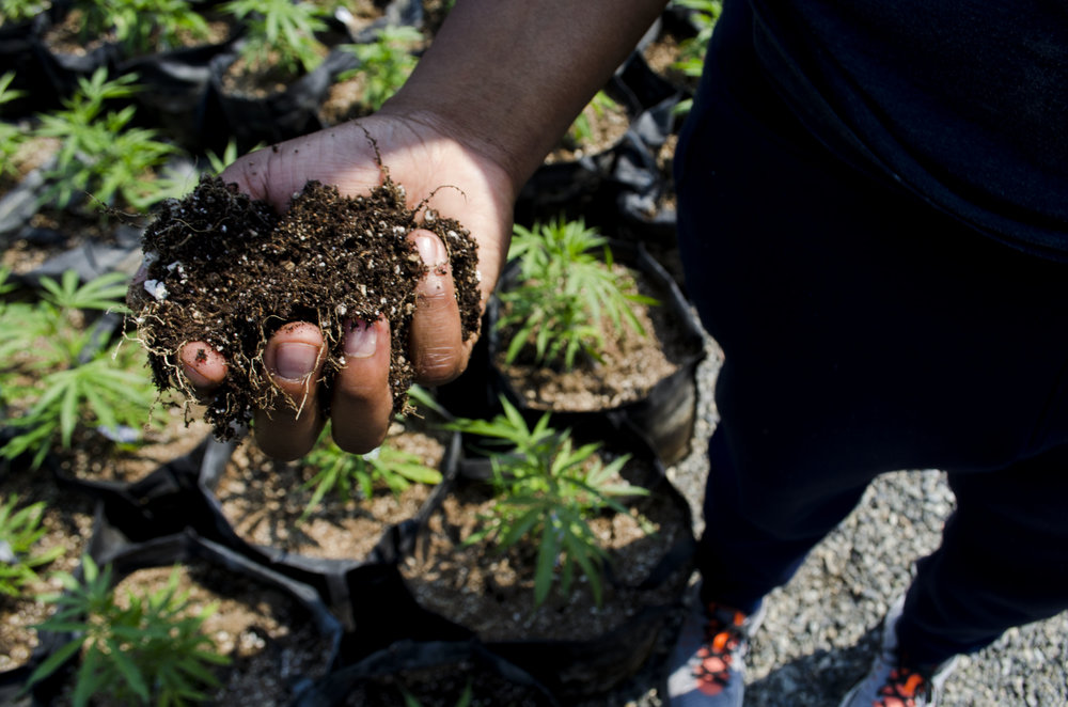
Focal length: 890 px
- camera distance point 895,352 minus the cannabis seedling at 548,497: -0.255 metres
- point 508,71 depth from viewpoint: 0.560 metres
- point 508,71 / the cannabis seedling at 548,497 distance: 0.363 metres
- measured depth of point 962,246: 0.463 metres
